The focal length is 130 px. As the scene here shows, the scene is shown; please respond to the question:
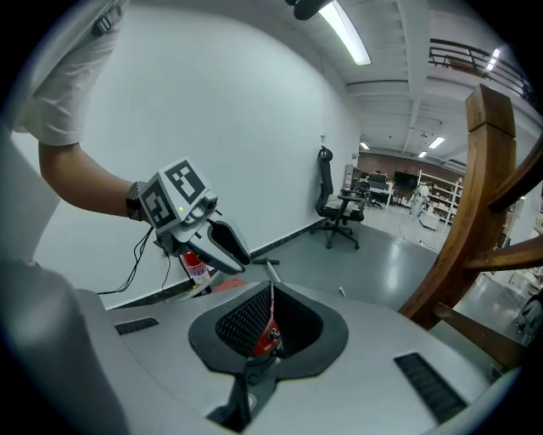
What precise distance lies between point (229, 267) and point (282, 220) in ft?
3.897

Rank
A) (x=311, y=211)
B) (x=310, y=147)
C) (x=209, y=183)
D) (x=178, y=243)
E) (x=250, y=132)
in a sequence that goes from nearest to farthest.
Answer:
(x=178, y=243)
(x=209, y=183)
(x=250, y=132)
(x=310, y=147)
(x=311, y=211)

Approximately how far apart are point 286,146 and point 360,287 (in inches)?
56.02

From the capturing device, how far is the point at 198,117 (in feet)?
1.900

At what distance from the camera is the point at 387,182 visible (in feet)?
11.806

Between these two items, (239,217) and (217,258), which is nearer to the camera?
(217,258)

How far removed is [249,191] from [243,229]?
0.323 meters

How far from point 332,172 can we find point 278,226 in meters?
1.256

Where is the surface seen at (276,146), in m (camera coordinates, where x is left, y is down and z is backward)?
(-0.034, -0.612, -1.014)

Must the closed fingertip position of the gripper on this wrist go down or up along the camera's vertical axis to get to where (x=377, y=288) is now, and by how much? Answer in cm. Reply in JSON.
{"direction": "down", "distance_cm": 57.5}

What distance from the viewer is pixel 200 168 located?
701 millimetres

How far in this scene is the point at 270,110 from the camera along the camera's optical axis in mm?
853

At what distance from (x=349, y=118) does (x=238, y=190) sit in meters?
2.533

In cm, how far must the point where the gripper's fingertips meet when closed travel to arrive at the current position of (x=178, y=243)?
15.0

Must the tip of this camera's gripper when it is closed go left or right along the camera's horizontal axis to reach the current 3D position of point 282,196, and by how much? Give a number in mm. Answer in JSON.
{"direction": "right", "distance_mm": 105}

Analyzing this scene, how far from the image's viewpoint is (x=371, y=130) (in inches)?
121.04

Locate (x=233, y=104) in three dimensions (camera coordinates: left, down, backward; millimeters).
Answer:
(257, -762, -673)

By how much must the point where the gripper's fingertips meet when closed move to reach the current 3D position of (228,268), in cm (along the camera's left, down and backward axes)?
(6.2, 2.7, -8.5)

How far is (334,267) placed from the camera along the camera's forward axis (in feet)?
3.814

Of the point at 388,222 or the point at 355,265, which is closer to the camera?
the point at 355,265

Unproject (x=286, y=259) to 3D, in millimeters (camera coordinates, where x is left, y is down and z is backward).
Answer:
(-142, 416, -1252)

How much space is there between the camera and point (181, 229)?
15.4cm

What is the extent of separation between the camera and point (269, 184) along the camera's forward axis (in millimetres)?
1099

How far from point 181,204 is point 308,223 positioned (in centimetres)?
174.6

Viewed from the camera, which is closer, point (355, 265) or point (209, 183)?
point (209, 183)

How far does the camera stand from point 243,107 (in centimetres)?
72.3

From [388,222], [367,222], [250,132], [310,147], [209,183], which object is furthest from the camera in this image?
[388,222]
